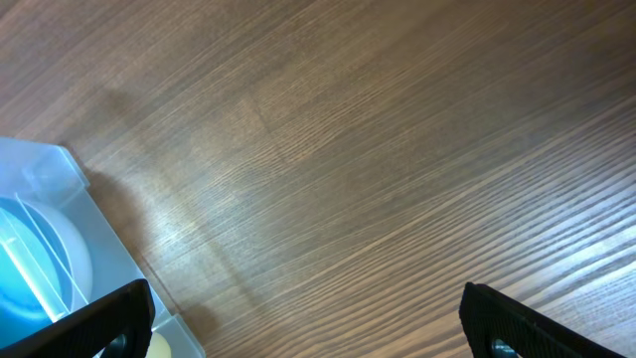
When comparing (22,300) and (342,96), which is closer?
(342,96)

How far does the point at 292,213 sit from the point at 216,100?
0.521 feet

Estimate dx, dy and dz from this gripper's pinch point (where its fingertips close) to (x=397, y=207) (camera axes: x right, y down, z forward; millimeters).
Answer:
(89, -3, 253)

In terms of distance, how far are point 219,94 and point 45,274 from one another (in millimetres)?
250

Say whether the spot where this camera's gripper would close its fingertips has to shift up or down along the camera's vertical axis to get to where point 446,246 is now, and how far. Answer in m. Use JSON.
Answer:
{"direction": "down", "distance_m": 0.038}

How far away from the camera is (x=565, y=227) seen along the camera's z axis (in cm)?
31.9

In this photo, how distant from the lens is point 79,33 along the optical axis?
40.5cm

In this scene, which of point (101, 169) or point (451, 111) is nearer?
point (451, 111)

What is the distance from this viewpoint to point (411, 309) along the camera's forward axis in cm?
35.2

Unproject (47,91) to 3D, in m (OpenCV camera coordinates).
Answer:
(-0.352, -0.112, 0.419)

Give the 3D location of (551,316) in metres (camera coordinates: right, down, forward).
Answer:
(0.242, 0.143, 0.327)

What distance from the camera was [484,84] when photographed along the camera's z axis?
1.063 ft

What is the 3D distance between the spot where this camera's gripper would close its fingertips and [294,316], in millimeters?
311

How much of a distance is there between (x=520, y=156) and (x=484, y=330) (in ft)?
0.966

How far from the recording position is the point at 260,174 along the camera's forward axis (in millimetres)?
373

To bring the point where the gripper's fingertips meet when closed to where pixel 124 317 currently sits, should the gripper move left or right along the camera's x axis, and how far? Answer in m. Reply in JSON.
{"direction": "left", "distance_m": 0.047}

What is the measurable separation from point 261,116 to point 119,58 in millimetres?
200

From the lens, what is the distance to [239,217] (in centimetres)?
38.1

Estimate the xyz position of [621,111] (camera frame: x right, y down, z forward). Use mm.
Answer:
(292, -63, 304)

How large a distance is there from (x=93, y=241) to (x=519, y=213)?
508 mm

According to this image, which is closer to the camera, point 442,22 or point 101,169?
point 442,22

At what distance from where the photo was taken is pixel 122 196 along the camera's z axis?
1.341 feet

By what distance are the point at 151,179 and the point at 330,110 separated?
0.237 metres

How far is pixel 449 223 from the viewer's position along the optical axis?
1.112 feet

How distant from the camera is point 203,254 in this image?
39.3 cm
